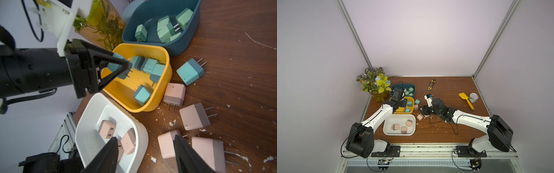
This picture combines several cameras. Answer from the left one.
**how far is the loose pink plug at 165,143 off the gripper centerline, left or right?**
Looks like 4.6 cm right.

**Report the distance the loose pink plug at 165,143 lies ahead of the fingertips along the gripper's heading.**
Approximately 6.8 cm.

